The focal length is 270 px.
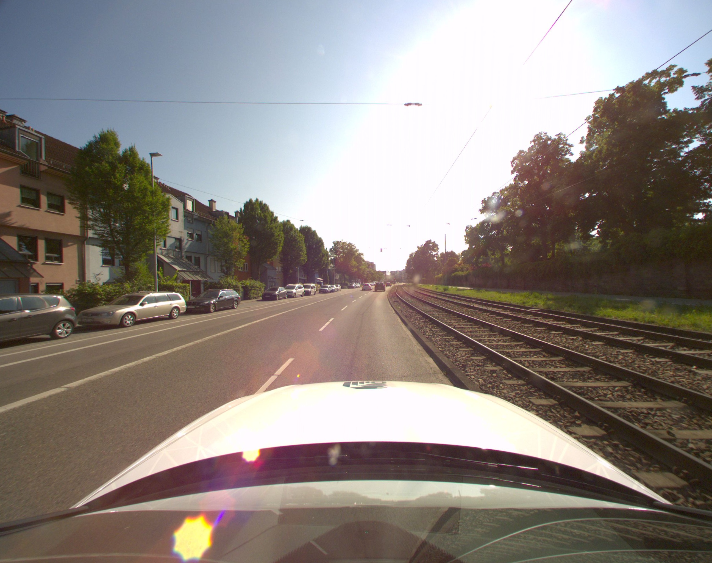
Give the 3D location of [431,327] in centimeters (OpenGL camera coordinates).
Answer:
(233, -154, -877)

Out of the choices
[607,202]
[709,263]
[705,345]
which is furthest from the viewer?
[607,202]

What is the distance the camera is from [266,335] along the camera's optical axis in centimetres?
785

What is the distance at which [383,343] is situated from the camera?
6606mm

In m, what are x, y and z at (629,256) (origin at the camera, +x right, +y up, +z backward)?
(15.86, 1.39, -15.72)

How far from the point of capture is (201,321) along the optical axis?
1246 centimetres

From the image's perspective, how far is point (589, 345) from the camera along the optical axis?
579cm

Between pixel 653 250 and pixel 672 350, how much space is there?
46.2 ft

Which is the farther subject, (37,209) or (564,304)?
(37,209)

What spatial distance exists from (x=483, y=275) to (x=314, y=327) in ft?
117

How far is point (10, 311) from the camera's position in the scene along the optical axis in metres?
8.29

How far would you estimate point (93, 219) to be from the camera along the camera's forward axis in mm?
15060

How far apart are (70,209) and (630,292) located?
3509 cm

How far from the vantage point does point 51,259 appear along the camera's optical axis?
16411 millimetres

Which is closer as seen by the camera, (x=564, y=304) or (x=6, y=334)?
(x=6, y=334)

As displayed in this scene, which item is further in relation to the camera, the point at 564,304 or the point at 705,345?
the point at 564,304

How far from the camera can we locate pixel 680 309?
28.3 feet

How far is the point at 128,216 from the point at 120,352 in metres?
13.2

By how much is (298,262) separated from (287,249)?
308cm

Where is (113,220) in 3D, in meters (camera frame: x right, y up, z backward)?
(-16.07, 3.82, -17.31)

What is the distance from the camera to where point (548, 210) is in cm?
2967

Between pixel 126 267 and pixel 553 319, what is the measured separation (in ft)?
89.9

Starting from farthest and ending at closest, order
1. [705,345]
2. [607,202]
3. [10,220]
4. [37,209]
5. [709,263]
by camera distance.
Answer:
[607,202], [37,209], [10,220], [709,263], [705,345]
